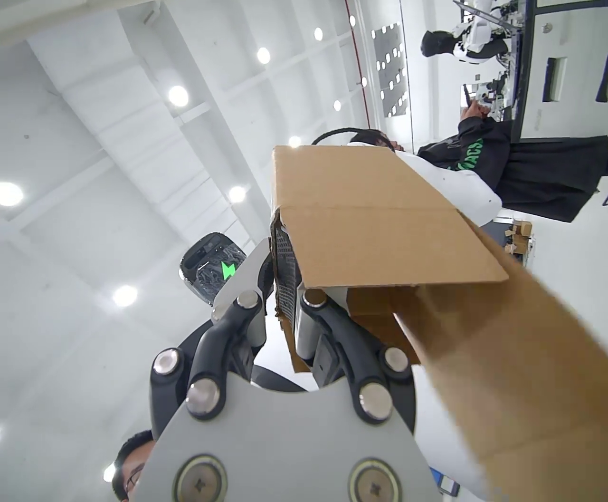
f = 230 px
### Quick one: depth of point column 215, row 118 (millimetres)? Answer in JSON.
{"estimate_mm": 3346}

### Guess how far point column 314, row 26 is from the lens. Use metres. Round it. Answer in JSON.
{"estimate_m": 4.36}

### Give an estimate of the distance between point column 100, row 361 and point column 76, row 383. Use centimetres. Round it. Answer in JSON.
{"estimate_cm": 33}

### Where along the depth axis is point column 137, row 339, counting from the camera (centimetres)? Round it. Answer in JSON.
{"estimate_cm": 302}

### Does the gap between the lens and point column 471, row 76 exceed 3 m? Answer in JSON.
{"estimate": true}

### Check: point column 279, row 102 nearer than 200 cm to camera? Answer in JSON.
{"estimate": false}

